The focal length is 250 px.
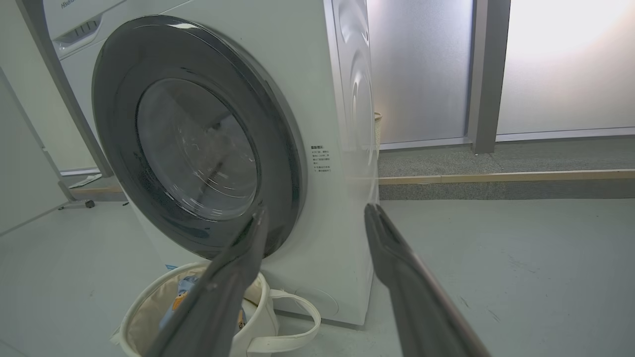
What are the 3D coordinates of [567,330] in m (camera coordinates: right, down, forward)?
(0.556, 0.340, 0.505)

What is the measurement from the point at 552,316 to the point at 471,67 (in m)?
1.055

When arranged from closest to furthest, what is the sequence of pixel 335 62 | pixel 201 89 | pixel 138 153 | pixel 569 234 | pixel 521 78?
pixel 335 62, pixel 201 89, pixel 138 153, pixel 569 234, pixel 521 78

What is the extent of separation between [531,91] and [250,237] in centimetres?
145.8

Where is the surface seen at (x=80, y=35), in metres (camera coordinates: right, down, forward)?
(-0.500, -0.302, 0.488)

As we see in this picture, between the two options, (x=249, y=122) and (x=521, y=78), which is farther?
(x=521, y=78)

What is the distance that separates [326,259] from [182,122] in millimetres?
416

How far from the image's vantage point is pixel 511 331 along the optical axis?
53.2cm

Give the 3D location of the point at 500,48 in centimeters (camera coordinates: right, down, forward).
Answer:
(74.8, -52.7, 96.3)

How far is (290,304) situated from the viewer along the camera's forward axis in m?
0.602

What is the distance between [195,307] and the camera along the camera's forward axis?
6.3 centimetres

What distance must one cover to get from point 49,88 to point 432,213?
8.627 feet

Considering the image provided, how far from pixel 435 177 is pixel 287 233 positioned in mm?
790

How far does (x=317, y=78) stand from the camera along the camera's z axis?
0.354m

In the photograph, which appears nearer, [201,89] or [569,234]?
[201,89]

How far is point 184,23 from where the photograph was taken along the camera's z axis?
34.6cm

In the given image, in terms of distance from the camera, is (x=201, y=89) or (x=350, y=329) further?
(x=350, y=329)

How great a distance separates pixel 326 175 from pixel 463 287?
54.6cm

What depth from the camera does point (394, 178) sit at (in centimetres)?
106.1

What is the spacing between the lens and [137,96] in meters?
0.478

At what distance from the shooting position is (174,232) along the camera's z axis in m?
0.581

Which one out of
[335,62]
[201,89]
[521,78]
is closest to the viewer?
[335,62]

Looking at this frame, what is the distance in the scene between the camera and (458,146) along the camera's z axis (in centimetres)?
123.7
